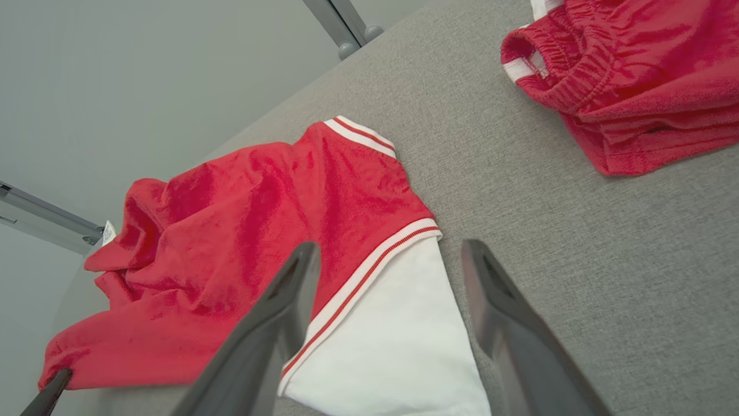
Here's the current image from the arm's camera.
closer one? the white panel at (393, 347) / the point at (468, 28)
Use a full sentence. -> Depth-wise, of the white panel at (393, 347) and the point at (468, 28), the nearer is the white panel at (393, 347).
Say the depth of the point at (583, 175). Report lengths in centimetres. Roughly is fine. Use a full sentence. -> Relative to the camera, the point at (583, 175) sits at a depth of 20 centimetres.
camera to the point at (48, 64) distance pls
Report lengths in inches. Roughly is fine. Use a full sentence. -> Relative to the camera, the point at (48, 64) sits at a depth of 30 inches.
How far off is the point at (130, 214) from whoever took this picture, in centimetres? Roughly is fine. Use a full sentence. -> The camera is separated from the point at (130, 214) by 37 centimetres.
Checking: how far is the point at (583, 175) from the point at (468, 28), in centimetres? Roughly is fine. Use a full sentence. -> Taking depth into account, the point at (583, 175) and the point at (468, 28) are 20 centimetres apart.
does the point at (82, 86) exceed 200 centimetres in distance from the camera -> No.
